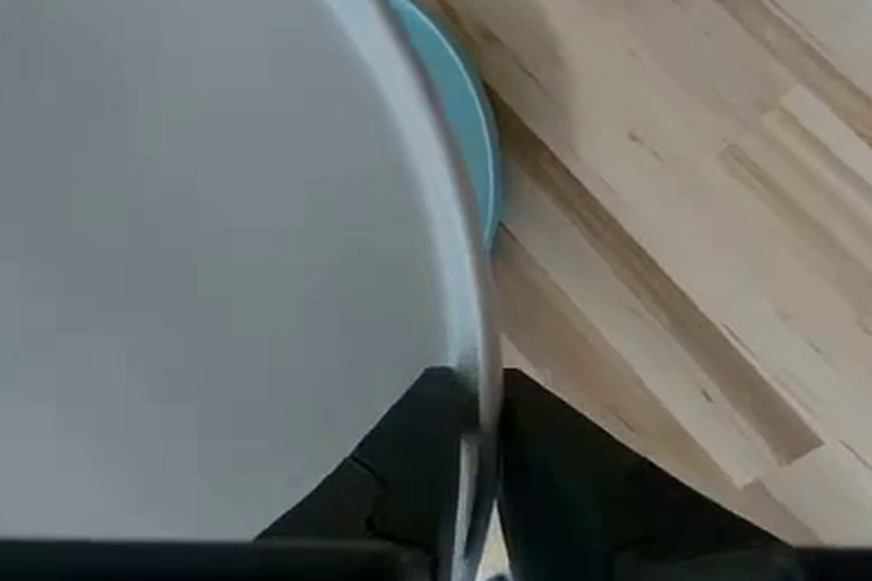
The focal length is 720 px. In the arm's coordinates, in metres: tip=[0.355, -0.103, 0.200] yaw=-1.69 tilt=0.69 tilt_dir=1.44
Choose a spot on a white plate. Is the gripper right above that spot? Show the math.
White plate: at (92, 251)
Where the gripper would land: (808, 182)
Error right in the picture ≈ -0.077 m
Error up in the picture ≈ 0.014 m (as if seen from straight overhead; perspective puts the point's pixel below the landing spot)
Picture right, in the arm's axes = (cos(yaw), sin(yaw)) = (cos(-1.69), sin(-1.69)) = (-0.119, -0.993)
Picture up, in the arm's axes = (-sin(yaw), cos(yaw)) = (0.993, -0.119)
Move = error right × picture right + error up × picture up = -0.077 × (-0.119, -0.993) + 0.014 × (0.993, -0.119) = (0.023, 0.075) m
Target = tip + move = (0.355, -0.103) + (0.023, 0.075) = (0.378, -0.028) m
Distance to move = √(0.023² + 0.075²) = 0.078 m
Lined up (within 0.02 m)? 0.078 ≥ 0.02, so no
